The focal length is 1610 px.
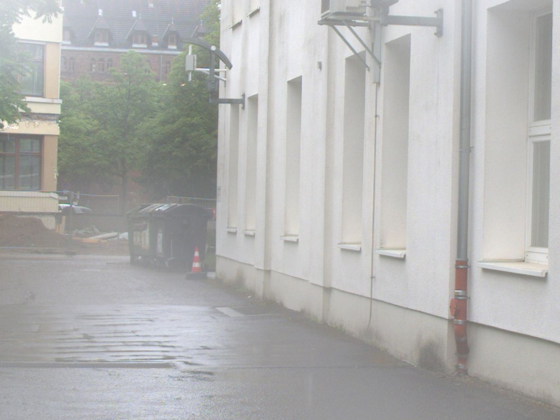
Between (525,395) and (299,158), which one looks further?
(299,158)

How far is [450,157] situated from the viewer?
50.5 feet

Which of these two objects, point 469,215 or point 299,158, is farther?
point 299,158

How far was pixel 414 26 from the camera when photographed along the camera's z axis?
50.1 feet

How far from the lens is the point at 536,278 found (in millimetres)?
13062

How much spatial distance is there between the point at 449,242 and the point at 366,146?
4.38 m

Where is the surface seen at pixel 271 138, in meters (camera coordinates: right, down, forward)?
(-0.14, -1.12, 25.29)

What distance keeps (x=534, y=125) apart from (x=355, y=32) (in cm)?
576

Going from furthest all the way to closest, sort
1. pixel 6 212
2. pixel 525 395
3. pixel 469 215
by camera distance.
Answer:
pixel 6 212 > pixel 469 215 > pixel 525 395

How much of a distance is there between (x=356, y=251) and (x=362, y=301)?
27.7 inches

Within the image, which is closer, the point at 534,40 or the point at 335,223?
the point at 534,40

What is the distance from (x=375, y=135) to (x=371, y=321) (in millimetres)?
2435

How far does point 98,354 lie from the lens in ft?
55.9

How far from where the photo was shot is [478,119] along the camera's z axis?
14.7 meters

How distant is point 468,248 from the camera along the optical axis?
1492cm

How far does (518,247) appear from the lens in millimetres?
14409

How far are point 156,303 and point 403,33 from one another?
7957 mm

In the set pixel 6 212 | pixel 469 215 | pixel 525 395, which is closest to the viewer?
pixel 525 395

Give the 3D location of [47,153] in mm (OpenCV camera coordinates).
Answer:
(-10526, -2531, 72921)

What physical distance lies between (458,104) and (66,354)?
5058mm

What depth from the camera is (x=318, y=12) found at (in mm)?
22205

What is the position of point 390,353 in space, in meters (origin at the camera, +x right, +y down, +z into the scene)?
(1.18, 1.53, 17.28)

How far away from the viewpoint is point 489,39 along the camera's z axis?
47.8ft
